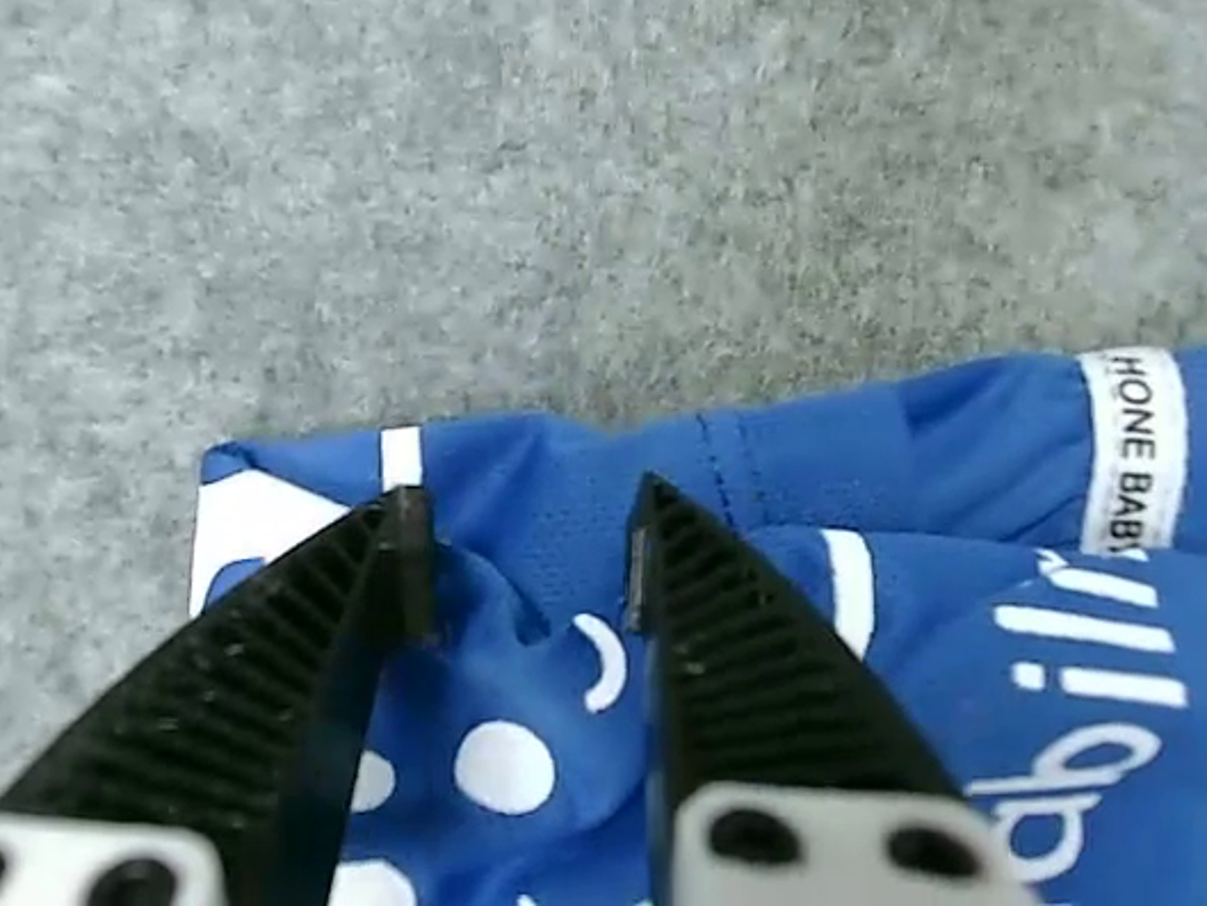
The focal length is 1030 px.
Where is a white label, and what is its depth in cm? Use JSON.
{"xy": [1139, 448], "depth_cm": 12.5}
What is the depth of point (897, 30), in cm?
14.5
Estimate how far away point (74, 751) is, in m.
0.083
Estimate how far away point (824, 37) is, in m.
0.145
